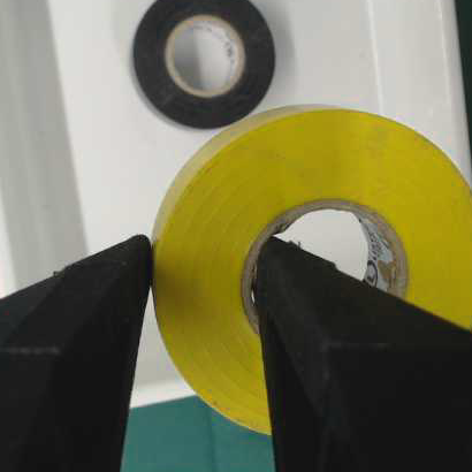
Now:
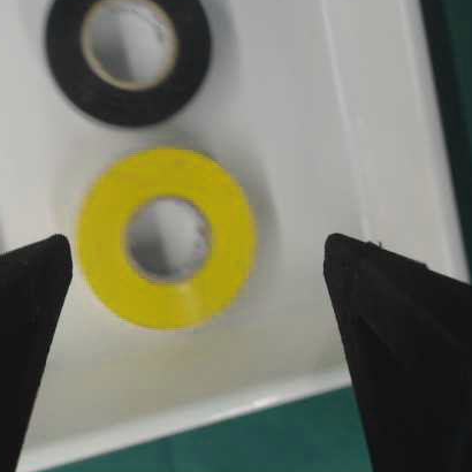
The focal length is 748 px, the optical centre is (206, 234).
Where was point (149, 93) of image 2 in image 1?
[217, 100]
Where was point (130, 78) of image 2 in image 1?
[202, 87]
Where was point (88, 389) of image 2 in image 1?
[150, 351]
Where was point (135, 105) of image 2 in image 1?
[206, 110]
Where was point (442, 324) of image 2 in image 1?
on the gripper
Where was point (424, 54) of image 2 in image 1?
[458, 79]
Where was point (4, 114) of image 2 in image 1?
[92, 112]
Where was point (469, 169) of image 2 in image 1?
out of view
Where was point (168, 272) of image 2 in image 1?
hidden
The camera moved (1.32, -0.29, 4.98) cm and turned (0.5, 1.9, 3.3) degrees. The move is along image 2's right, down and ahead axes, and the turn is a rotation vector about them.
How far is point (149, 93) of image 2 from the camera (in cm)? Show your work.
Match in image 1: (217, 100)
Lens distortion: small
Corrected for the turn = (217, 100) rotated by (-0.5, -1.9, -3.3) degrees = (185, 107)
Shift in x = 185 - 149 = 36 px
Pixels from centre = 185 - 206 = -21 px
Depth = (focal length * move right - pixels from centre * move ahead) / shift = (748 * 1.32 - (-21) * 4.98) / 36 = (987.36 - (-104.58)) / 36 = 1091.94 / 36 = 30.3 cm
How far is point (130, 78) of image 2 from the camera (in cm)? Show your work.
Match in image 1: (202, 87)
Lens distortion: small
Corrected for the turn = (202, 87) rotated by (-0.5, -1.9, -3.3) degrees = (169, 95)
Shift in x = 169 - 130 = 39 px
Pixels from centre = 169 - 206 = -37 px
Depth = (focal length * move right - pixels from centre * move ahead) / shift = (748 * 1.32 - (-37) * 4.98) / 39 = (987.36 - (-184.26)) / 39 = 1171.62 / 39 = 30.0 cm
